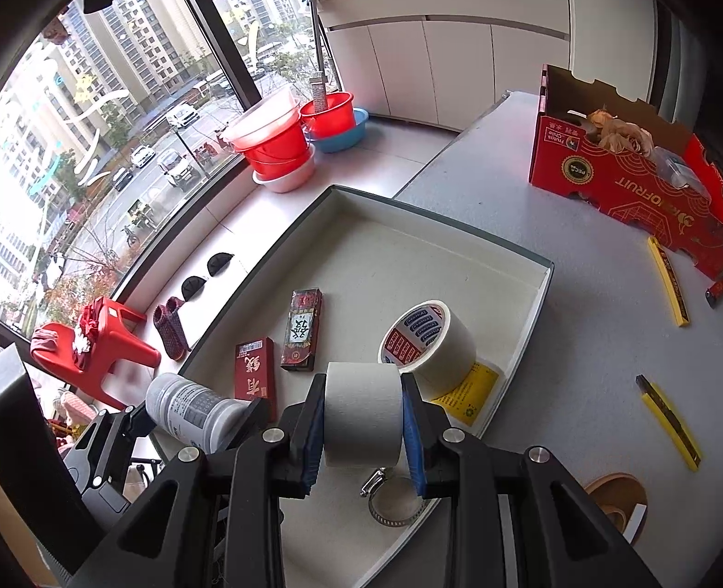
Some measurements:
Question: which one closer to camera, the metal hose clamp seen at [394, 503] or the plain cream tape roll seen at [364, 415]?
Answer: It's the plain cream tape roll.

Question: which one closer to camera, the surface at [478, 270] or the surface at [161, 263]?
Answer: It's the surface at [478, 270].

Question: which one closer to camera, the surface at [239, 419] or the surface at [373, 240]?
Answer: It's the surface at [239, 419].

Question: which one closer to camera, the surface at [149, 167] or the surface at [592, 287]?
Answer: It's the surface at [592, 287].

Question: Measure the straight-line distance from the metal hose clamp seen at [394, 503] to the plain cream tape roll seen at [364, 415].
Answer: Approximately 9.7 centimetres.

